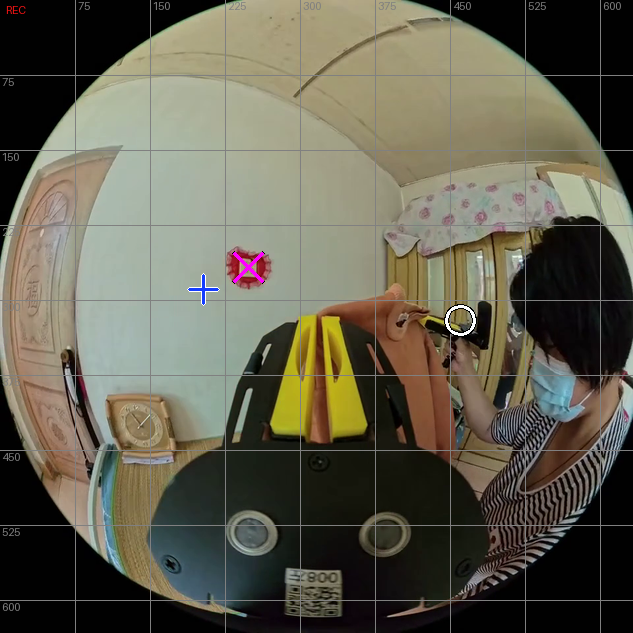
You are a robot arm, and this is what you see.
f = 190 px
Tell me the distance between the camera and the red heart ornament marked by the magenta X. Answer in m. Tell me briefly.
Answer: Looks like 1.22 metres.
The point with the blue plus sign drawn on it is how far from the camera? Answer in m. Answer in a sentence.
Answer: The camera is 1.04 metres from the point with the blue plus sign drawn on it.
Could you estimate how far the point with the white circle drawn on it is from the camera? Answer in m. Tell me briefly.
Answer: Depth: 1.53 metres.
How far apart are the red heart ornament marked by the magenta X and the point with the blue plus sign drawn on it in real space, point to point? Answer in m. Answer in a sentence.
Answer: My estimate is 0.35 metres.
